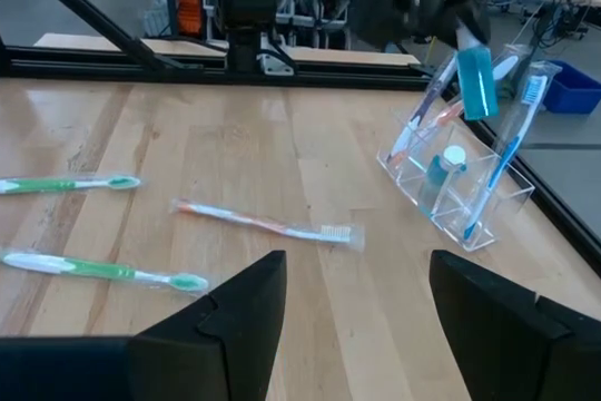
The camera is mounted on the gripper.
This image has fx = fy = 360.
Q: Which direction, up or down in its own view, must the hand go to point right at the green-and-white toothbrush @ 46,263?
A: down
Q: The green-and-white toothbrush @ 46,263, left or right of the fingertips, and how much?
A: left by 251 millimetres
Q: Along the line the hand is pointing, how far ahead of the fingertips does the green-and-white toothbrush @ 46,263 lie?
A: 174 millimetres
